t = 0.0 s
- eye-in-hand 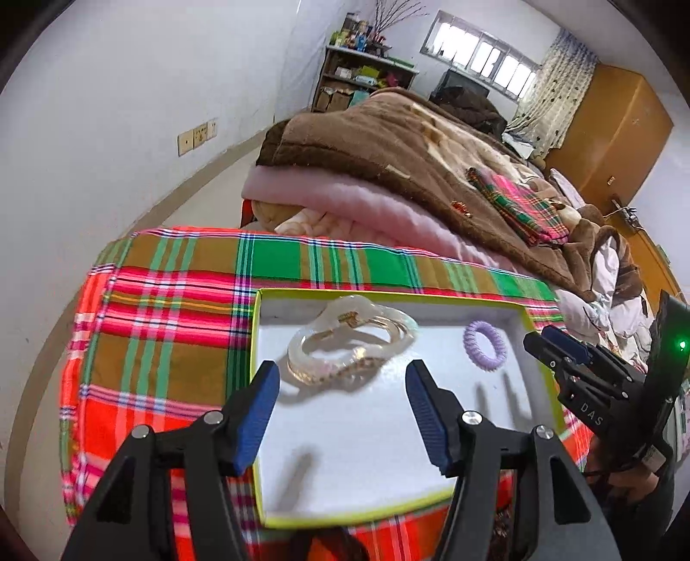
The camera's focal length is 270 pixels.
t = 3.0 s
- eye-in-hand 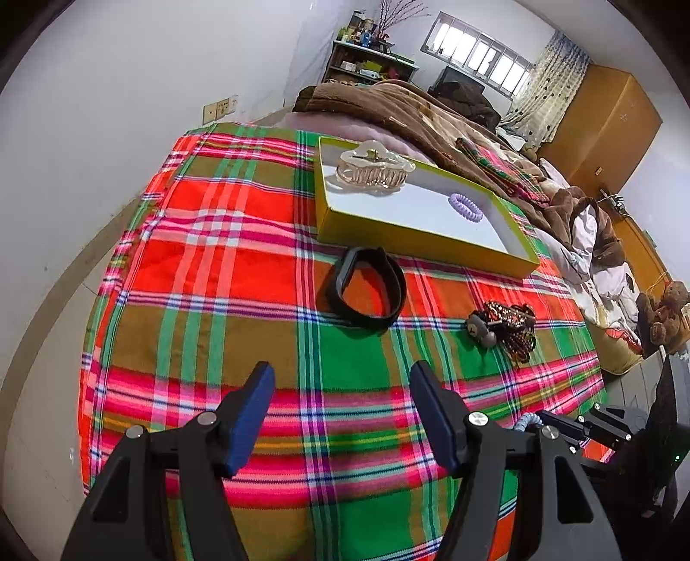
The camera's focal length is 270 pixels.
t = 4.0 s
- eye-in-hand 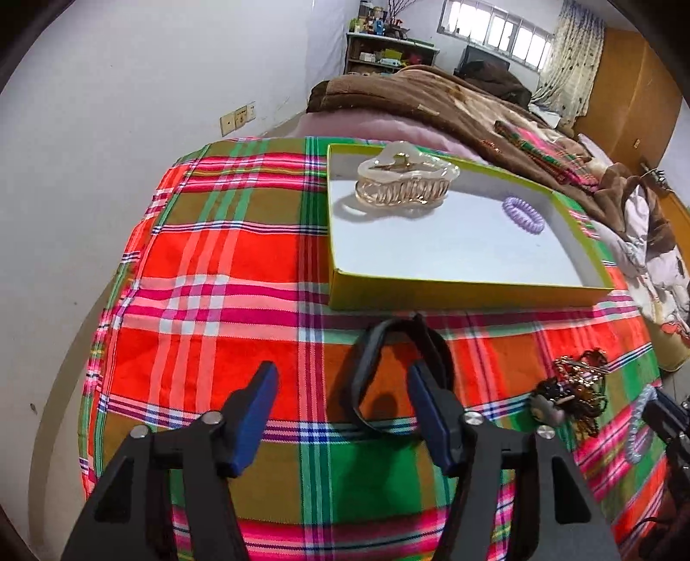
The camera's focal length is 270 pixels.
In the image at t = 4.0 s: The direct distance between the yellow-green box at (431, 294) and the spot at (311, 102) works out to 0.460 meters.
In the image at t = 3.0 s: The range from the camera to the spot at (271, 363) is 0.144 meters.
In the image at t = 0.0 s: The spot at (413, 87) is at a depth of 1.751 meters.
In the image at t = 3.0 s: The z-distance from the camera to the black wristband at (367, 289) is 0.197 meters.
